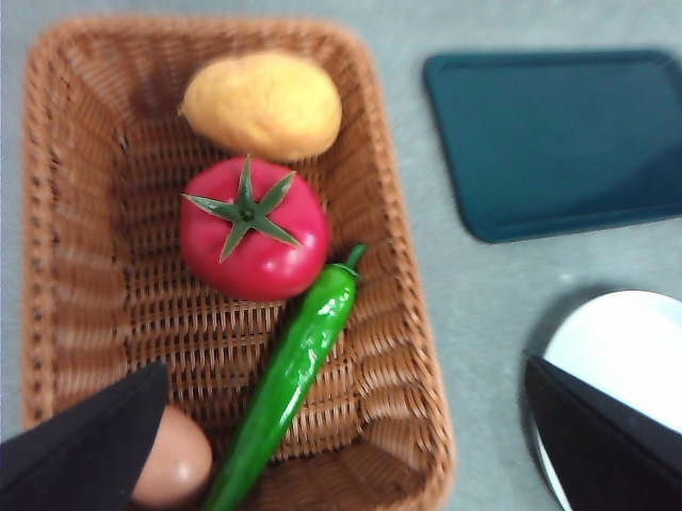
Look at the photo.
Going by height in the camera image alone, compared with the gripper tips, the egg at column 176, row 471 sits lower.
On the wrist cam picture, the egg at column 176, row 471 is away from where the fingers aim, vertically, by 11 centimeters down.
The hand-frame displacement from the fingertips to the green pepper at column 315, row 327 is 2 centimeters left, 6 centimeters down and 14 centimeters forward.
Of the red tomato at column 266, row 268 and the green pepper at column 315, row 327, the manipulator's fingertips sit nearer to the red tomato.
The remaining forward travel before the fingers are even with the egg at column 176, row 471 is 8 centimeters.
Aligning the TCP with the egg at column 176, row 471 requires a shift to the left.
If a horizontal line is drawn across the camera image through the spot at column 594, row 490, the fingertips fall above it.
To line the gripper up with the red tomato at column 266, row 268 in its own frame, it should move 4 centimeters left and 2 centimeters down.
